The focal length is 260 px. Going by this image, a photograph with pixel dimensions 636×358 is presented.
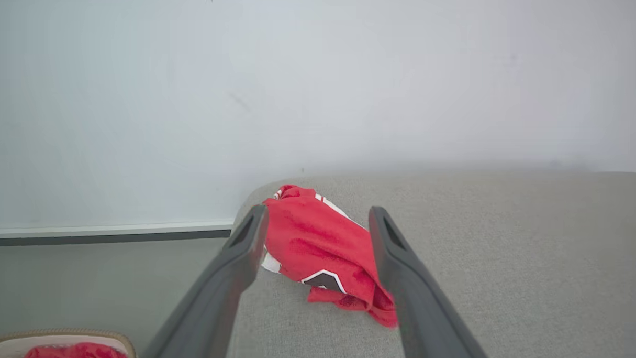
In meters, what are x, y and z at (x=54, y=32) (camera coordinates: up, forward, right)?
(0.228, 0.390, -0.408)

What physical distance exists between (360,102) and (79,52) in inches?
18.63

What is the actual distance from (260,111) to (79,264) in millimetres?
675

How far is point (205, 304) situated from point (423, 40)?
480mm

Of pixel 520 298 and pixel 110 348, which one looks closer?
pixel 520 298

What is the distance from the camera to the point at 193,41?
16.27 inches

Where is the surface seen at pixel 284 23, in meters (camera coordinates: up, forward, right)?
(0.235, 0.401, -0.051)

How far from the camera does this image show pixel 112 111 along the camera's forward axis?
48.1 centimetres

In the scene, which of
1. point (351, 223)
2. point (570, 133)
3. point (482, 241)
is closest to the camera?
point (351, 223)

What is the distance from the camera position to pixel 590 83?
46.6 centimetres

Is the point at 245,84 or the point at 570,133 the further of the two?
the point at 570,133

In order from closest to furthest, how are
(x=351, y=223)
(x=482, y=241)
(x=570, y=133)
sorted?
1. (x=351, y=223)
2. (x=482, y=241)
3. (x=570, y=133)

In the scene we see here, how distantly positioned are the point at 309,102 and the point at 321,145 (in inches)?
3.90

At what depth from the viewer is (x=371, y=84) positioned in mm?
466

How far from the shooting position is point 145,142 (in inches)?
20.78

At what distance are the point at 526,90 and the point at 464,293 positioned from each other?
0.412 metres

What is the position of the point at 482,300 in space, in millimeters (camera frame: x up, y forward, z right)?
(-148, 297, 202)

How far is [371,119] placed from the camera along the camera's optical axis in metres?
0.511

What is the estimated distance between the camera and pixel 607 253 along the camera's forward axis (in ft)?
1.150

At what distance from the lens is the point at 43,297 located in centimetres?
59.6

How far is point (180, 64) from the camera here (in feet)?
1.423

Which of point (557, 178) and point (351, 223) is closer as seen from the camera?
point (351, 223)

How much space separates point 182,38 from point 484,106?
545 mm
